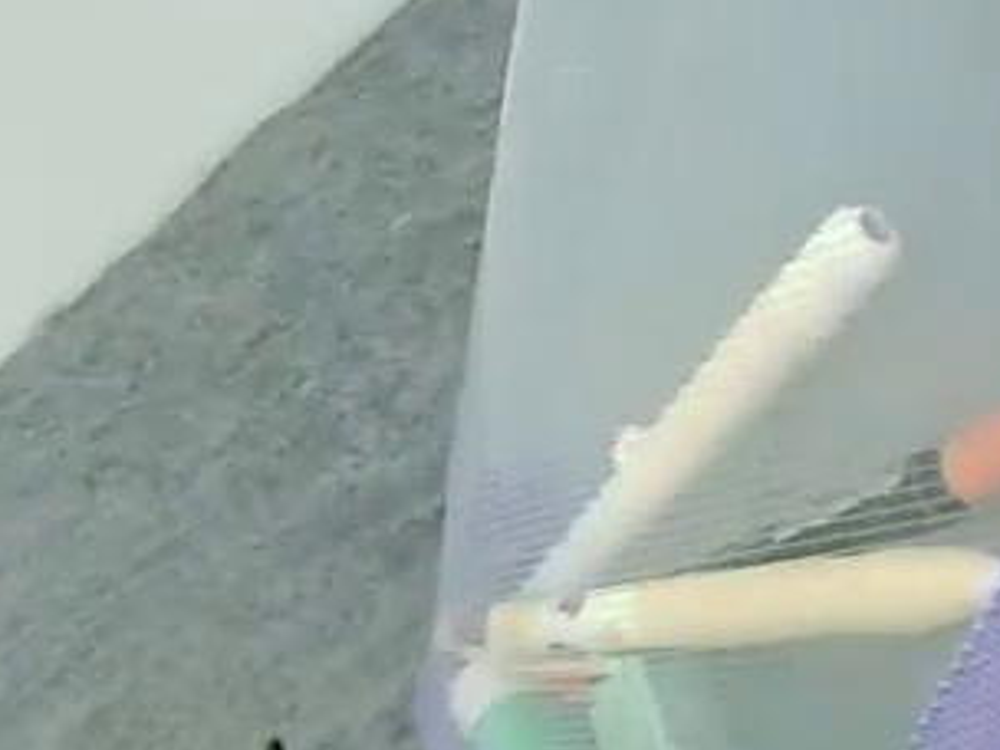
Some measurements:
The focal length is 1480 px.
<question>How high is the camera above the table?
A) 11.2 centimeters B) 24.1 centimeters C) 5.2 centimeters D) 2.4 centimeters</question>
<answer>B</answer>
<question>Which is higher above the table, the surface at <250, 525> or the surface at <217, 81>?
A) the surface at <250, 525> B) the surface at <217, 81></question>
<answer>B</answer>
